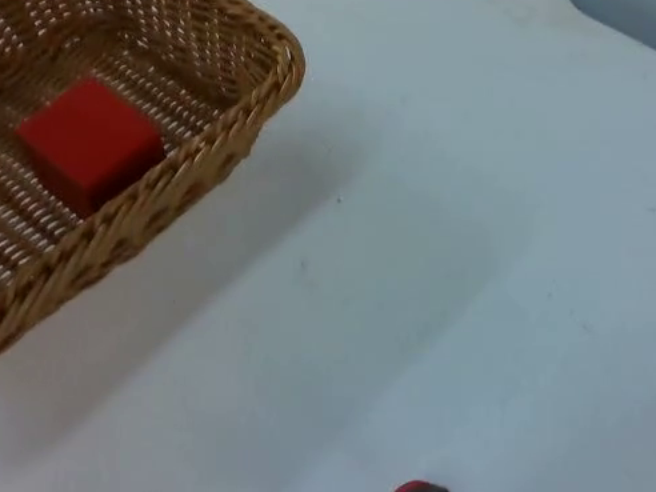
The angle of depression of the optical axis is 53°.
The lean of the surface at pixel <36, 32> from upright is 12°.
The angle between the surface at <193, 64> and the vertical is 13°.
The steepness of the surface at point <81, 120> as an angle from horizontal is 2°.
